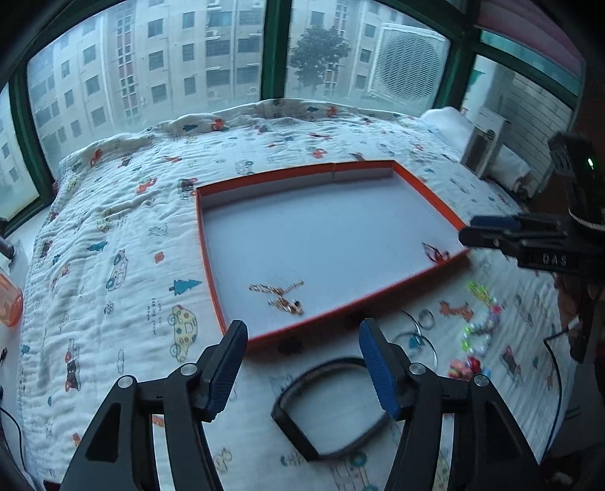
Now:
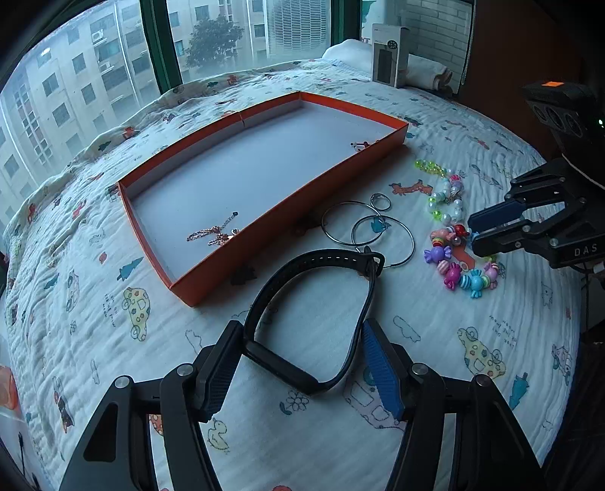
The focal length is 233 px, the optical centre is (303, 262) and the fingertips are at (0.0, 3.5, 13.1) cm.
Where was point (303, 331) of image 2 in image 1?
[321, 410]
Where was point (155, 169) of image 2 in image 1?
[237, 189]
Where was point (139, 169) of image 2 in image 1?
[221, 184]
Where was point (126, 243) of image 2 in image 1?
[187, 256]
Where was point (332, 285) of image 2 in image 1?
[358, 383]
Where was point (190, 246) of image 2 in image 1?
[250, 297]
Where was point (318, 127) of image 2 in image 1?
[399, 209]
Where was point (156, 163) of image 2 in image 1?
[239, 185]
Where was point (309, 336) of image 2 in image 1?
[325, 416]
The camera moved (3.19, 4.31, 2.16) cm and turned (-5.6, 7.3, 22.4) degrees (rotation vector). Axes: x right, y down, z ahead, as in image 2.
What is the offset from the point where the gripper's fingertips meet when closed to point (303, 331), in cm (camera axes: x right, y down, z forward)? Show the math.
Match in image 1: (321, 410)
Lens distortion: too large to triangulate
Estimated depth ≈ 13.2 cm
Right of the camera = (x − centre x) × depth / focal length = (303 − 303) × 13.2 / 233 = 0.0 cm
Down from the camera = (y − centre y) × depth / focal length = (331 − 262) × 13.2 / 233 = 3.9 cm
Offset = (right, down, depth) − fingertips = (0.0, 3.9, 13.2) − (0.0, 3.5, 13.1) = (0.0, 0.4, 0.1) cm
Between the fingers? yes
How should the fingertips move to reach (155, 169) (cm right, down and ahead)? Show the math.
Match in image 1: (237, 189)
Lens distortion: too large to triangulate
Estimated depth ≈ 21.9 cm
Right of the camera ≈ -17.5 cm
Down from the camera ≈ -11.1 cm
Offset = (right, down, depth) − fingertips = (-17.5, -11.1, 21.9) − (0.0, 3.5, 13.1) = (-17.5, -14.6, 8.8) cm
Between the fingers? no
